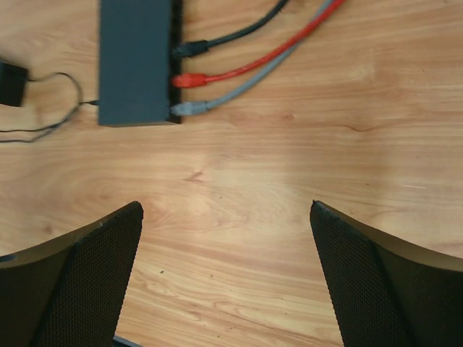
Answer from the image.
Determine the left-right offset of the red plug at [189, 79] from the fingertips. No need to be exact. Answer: I'd say 4 centimeters to the left.
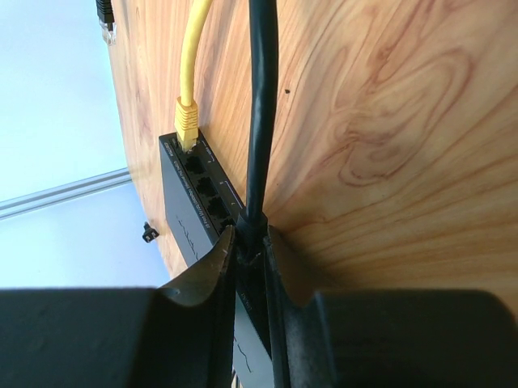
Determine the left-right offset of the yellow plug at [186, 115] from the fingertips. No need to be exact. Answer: I'd say 3 centimeters to the left.
